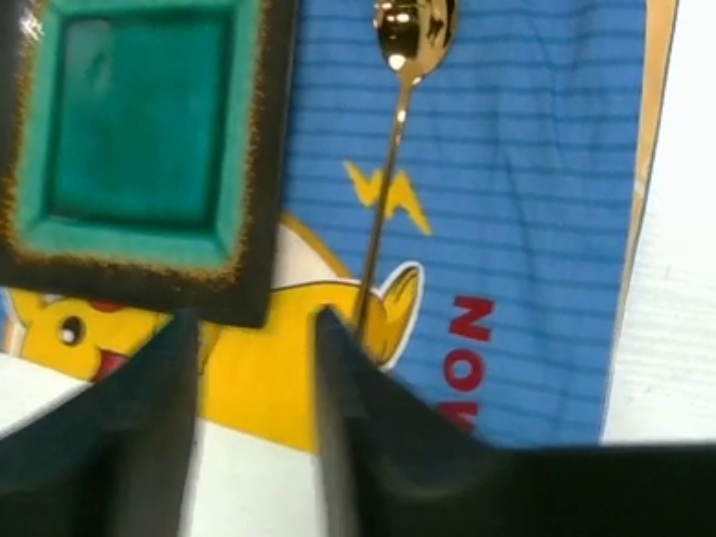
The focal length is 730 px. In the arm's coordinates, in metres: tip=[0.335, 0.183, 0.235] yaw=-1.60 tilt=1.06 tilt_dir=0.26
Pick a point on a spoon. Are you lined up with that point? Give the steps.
Spoon: pixel (411, 19)
Spot straight below the gripper: (475, 313)
Offset right in the image ~ -0.019 m
Offset up in the image ~ 0.134 m
Image right, in the arm's axes = (cos(yaw), sin(yaw)) = (cos(-1.60), sin(-1.60)) = (-0.029, -1.000)
Image up, in the arm's axes = (-sin(yaw), cos(yaw)) = (1.000, -0.029)
Move = offset right * image right + offset up * image up = -0.019 * (-0.029, -1.000) + 0.134 * (1.000, -0.029) = (0.135, 0.015) m
Target = tip + move = (0.335, 0.183) + (0.135, 0.015) = (0.470, 0.198) m
Length of the move = sqrt(0.135**2 + 0.015**2) = 0.136 m
Lined up (within 0.02 m)? 0.136 >= 0.02, so no
